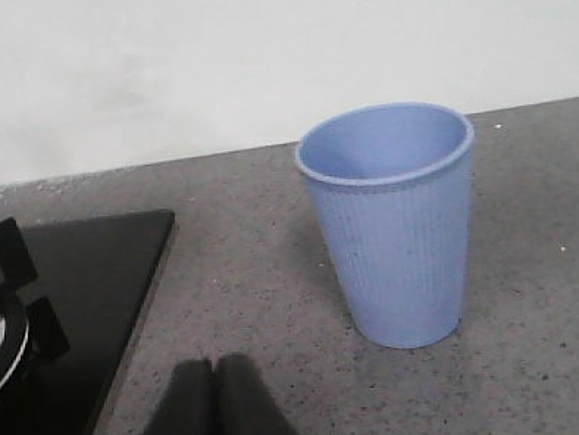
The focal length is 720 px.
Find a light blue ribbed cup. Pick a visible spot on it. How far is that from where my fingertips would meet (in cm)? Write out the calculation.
Where the fingertips would meet: pixel (225, 411), depth ≈ 11.7 cm
Light blue ribbed cup: pixel (407, 282), depth ≈ 33.1 cm
Ahead = object depth - fingertip depth = 33.1 - 11.7 = 21.4 cm
Right of the fingertips ≈ 8.5 cm
Down from the fingertips ≈ -0.1 cm
Straight-line distance = sqrt(ahead^2 + right^2 + down^2) = sqrt(21.4^2 + 8.5^2 + (-0.1)^2) = 23.0 cm
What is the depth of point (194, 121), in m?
0.613
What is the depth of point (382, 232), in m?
0.313
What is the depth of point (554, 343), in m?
0.346
